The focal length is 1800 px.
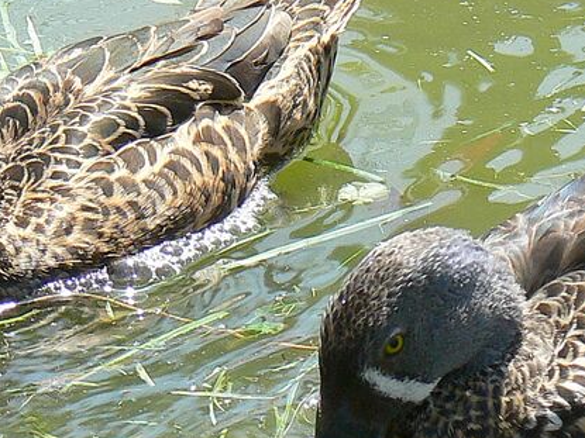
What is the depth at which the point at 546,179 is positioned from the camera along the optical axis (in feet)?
22.6

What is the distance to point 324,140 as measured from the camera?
773 cm

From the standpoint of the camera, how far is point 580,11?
7.93 metres

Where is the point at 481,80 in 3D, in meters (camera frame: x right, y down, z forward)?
(0.80, -0.59, 7.60)

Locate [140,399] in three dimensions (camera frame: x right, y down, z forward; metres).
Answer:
(-0.50, 0.59, 5.95)

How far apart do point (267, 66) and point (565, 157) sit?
1390mm

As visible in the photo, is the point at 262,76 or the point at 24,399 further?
the point at 262,76

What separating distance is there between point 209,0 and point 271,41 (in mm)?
486

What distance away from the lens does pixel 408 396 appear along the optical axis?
543 cm

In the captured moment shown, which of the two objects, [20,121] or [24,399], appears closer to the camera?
[24,399]

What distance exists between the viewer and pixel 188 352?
20.4 feet

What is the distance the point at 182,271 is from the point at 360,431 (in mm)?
1796

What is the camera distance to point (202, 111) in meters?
7.33

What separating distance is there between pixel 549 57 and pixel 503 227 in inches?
72.5

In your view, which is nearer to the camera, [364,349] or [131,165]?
[364,349]

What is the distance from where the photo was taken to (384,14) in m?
8.32

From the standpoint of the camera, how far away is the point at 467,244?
17.9ft

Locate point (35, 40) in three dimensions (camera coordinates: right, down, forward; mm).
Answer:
(-1132, -792, 8050)

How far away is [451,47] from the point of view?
7903 mm

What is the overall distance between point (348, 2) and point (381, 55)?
0.32 metres

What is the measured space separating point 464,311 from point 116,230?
190 cm
